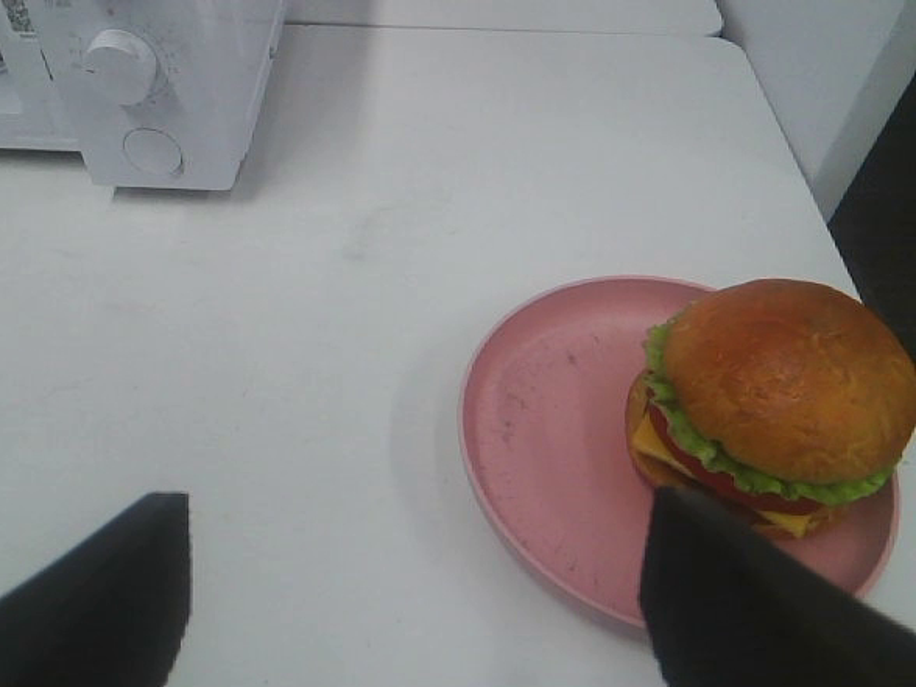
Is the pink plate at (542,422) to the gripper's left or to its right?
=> right
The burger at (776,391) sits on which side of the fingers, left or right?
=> right
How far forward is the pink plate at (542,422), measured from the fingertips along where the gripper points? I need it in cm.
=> 26.3
